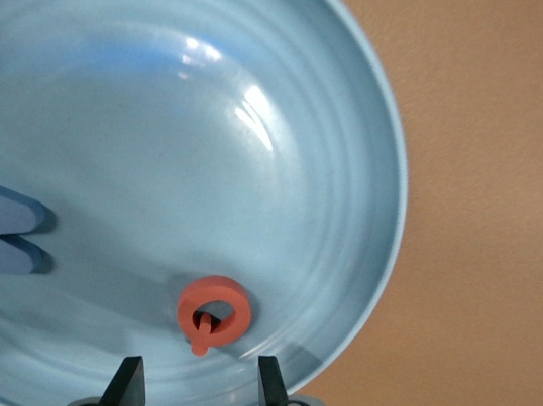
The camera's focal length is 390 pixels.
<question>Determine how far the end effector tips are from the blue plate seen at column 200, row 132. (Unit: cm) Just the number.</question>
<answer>9.9</answer>
